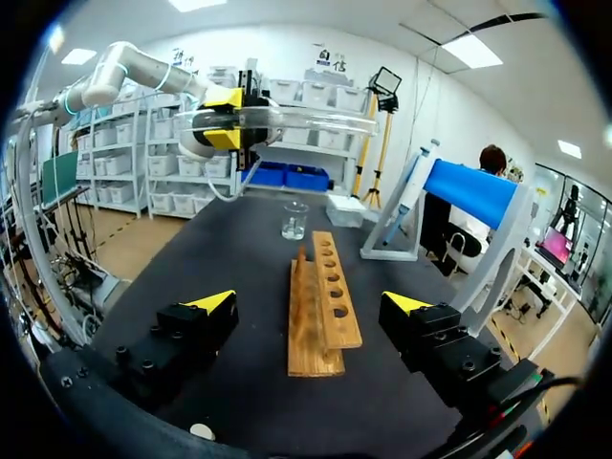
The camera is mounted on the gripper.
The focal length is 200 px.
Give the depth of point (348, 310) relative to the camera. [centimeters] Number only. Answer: 20.2
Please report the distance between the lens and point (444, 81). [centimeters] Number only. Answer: 194.6
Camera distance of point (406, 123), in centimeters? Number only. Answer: 222.0
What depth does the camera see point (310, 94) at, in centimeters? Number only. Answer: 163.7
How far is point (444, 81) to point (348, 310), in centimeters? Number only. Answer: 344.8
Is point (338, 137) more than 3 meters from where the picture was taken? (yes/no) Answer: no
